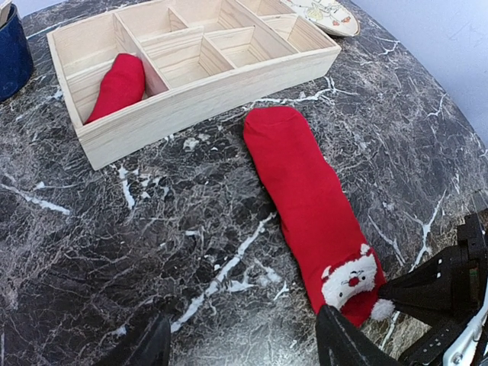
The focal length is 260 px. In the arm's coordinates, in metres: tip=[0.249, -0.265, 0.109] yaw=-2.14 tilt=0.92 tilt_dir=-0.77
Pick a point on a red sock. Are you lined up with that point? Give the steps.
Red sock: pixel (341, 271)
Where the gripper would land, going straight down: (209, 314)
Gap right in the image ≈ 0.111 m
Gap up in the image ≈ 0.031 m
Image right, in the arm's axes = (cos(yaw), sin(yaw)) = (cos(-2.14), sin(-2.14)) = (-0.539, -0.842)
Image up, in the arm's axes = (-sin(yaw), cos(yaw)) = (0.842, -0.539)
Move = gap right * image right + gap up * image up = 0.111 * (-0.539, -0.842) + 0.031 * (0.842, -0.539) = (-0.034, -0.110) m
Goal = tip + move = (0.249, -0.265) + (-0.034, -0.110) = (0.215, -0.375) m
Length of the move = sqrt((-0.034)^2 + (-0.110)^2) = 0.115 m
Lined up (within 0.02 m)? 0.115 >= 0.02, so no
